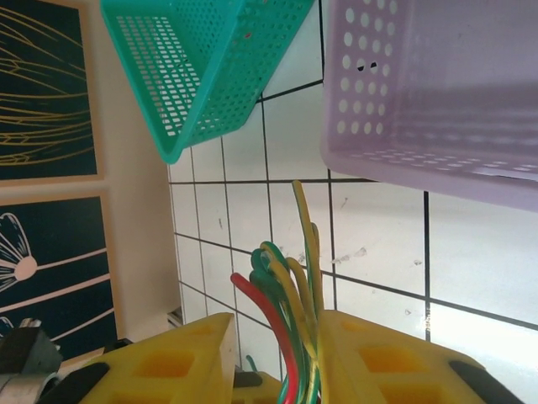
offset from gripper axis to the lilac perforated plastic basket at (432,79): right 4.7in, up 1.8in
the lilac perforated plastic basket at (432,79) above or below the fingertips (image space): above
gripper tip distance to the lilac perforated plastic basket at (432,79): 9.2in
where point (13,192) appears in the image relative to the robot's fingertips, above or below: above
